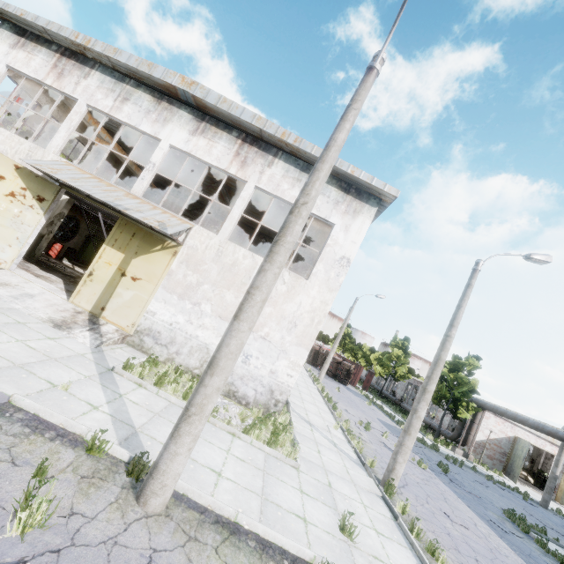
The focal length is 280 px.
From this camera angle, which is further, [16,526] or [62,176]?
[62,176]

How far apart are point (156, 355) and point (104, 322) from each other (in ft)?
7.83

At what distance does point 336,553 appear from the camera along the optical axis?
534 cm

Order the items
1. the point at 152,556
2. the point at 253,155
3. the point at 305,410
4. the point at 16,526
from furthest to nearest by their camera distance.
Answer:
the point at 305,410 → the point at 253,155 → the point at 152,556 → the point at 16,526

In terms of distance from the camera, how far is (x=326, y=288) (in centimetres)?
1127

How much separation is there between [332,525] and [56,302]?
1143 centimetres

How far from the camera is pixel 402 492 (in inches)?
396

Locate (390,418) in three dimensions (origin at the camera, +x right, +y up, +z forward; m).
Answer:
(10.51, -13.15, 27.23)

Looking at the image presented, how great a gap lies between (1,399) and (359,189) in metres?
12.2

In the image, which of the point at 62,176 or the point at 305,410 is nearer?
the point at 62,176

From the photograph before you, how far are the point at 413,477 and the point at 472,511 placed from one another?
2.51 metres

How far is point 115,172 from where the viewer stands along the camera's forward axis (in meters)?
22.4

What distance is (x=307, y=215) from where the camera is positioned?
5.06 metres

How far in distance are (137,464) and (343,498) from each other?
5.64 meters

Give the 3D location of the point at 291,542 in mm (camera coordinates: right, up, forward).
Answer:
(159, -4473, 4844)

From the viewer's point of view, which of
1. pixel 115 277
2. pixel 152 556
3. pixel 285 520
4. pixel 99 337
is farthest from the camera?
pixel 115 277

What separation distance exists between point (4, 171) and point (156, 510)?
41.4ft

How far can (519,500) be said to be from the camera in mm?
19047

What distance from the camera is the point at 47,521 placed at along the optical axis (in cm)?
330

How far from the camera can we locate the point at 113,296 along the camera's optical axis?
36.2ft

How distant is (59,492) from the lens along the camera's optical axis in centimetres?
380

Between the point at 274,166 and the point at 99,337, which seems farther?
the point at 274,166

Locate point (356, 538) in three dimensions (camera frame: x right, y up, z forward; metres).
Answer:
(1.62, -5.56, 6.13)
